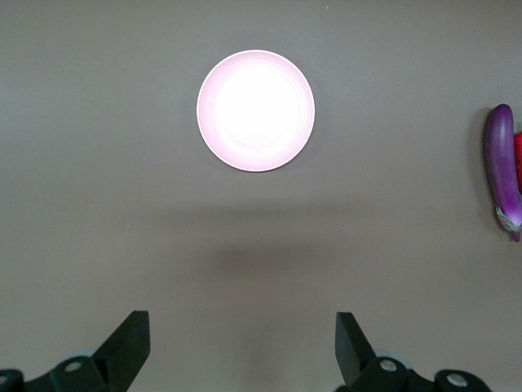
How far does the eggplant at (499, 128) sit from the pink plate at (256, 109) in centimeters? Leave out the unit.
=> 40.8
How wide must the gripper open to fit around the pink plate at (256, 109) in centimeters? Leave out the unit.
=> 19.7
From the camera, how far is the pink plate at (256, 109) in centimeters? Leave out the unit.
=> 54.3
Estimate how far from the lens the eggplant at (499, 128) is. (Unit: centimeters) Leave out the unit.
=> 52.2
